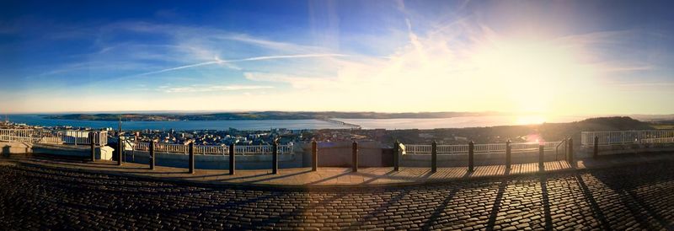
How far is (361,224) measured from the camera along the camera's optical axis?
6.07 metres

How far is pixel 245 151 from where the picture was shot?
15.2 metres

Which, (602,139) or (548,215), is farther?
(602,139)

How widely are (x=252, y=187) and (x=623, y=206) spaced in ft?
29.1

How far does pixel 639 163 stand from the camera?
43.9 ft

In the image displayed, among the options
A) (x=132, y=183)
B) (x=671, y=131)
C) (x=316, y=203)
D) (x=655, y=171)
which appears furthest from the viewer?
(x=671, y=131)

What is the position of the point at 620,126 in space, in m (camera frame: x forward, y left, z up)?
(40.28, -35.35, -1.31)

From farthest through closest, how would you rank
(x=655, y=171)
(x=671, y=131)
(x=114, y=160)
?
(x=671, y=131)
(x=114, y=160)
(x=655, y=171)

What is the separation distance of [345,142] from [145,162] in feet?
30.5

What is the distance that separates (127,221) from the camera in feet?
20.2

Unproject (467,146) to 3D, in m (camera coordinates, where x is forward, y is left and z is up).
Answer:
(15.07, -6.07, -1.43)

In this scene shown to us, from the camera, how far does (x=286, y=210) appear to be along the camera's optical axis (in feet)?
22.6

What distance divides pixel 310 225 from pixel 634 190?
893cm

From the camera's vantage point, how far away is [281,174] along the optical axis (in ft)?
34.1

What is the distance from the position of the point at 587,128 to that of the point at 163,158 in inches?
1741

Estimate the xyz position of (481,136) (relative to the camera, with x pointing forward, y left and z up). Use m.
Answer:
(39.19, -17.53, -2.61)

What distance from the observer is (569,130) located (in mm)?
38094

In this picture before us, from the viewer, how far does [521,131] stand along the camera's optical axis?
153 feet

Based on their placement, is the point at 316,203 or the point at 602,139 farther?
the point at 602,139

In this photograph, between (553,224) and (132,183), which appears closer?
(553,224)

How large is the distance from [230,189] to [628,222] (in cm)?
883

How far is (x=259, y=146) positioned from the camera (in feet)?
49.3

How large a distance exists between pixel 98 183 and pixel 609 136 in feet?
69.2
